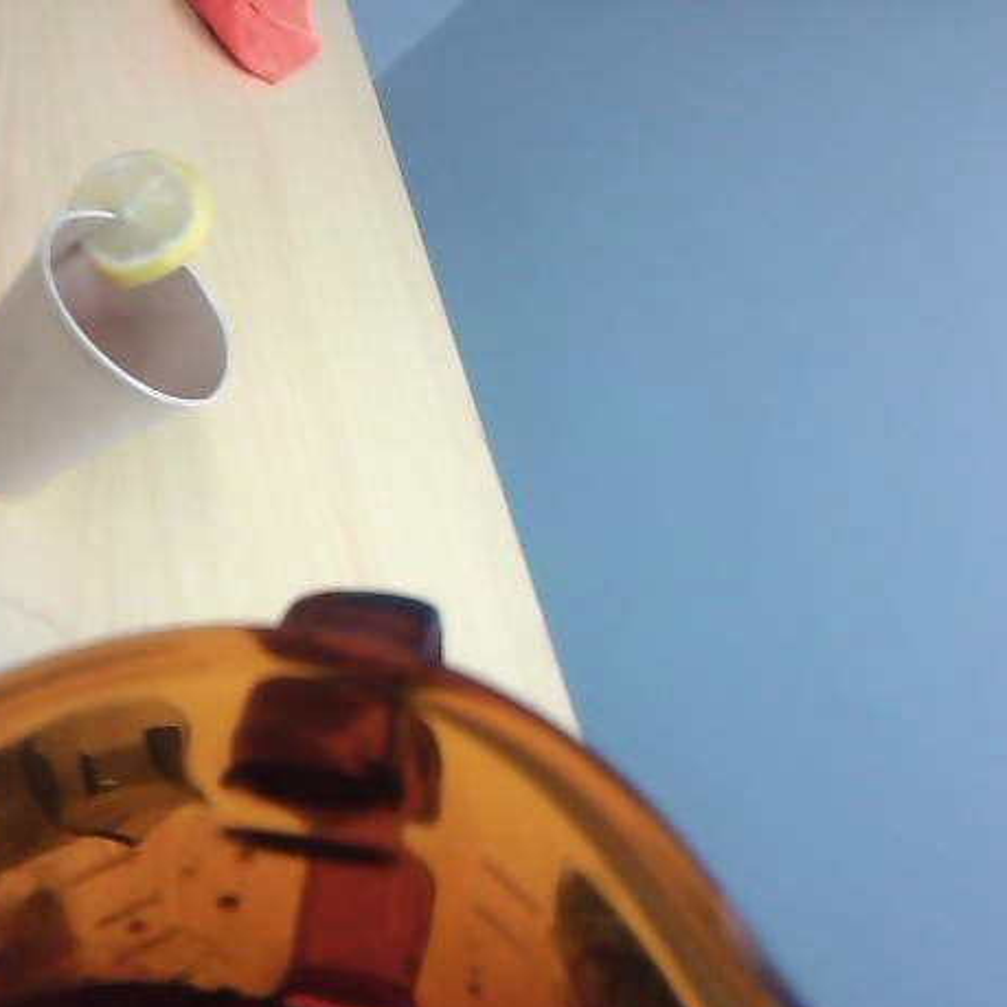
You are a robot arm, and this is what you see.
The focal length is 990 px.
<question>In the image, is the lemon slice up or down from the cup?</question>
<answer>up</answer>
<question>Is the lemon slice narrow enough to fit in the gripper, which opens to 10 centimetres?</question>
<answer>Yep</answer>
<question>Does the lemon slice have to shift right or left so it's in the horizontal middle of the photo?</question>
<answer>right</answer>
<question>Right or left? Which way must the cup be moved for it to appear horizontally centred in the photo?</question>
<answer>right</answer>
